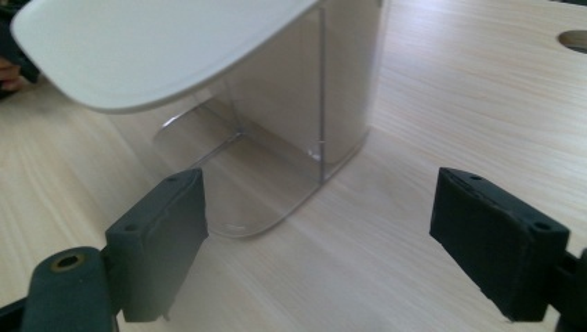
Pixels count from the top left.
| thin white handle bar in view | no |
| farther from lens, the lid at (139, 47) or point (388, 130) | point (388, 130) |
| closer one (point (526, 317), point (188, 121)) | point (526, 317) |
